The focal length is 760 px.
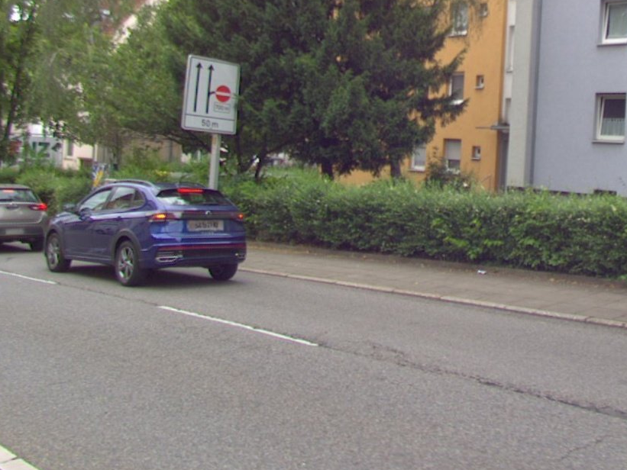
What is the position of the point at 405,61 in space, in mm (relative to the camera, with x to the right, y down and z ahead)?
(2205, -4061, 18068)

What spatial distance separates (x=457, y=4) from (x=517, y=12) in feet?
31.6

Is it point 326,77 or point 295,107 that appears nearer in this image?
point 326,77

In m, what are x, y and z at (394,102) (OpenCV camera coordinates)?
(1.88, -2.98, 17.47)

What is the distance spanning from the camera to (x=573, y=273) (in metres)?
11.2

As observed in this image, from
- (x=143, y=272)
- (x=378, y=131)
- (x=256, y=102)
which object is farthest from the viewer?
(x=256, y=102)

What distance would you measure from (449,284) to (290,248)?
17.9 feet

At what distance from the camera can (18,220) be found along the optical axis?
1755 centimetres

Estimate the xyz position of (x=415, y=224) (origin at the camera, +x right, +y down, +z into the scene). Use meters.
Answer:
(1.81, -0.16, 13.38)

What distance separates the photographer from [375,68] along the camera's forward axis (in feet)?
56.6

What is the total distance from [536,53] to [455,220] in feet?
37.4

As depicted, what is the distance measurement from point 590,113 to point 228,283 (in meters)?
13.2

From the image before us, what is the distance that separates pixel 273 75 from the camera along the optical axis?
17.9 meters

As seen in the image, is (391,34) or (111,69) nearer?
(391,34)

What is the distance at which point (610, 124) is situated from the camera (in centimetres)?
2075

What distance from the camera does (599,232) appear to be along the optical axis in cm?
1059

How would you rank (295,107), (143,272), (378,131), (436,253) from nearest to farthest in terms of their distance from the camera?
1. (143,272)
2. (436,253)
3. (378,131)
4. (295,107)

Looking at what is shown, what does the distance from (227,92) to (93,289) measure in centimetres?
684

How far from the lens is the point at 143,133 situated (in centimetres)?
2225

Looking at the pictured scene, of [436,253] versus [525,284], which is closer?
[525,284]

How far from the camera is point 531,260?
38.1 ft

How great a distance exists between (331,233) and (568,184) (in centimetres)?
957

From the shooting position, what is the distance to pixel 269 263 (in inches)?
608
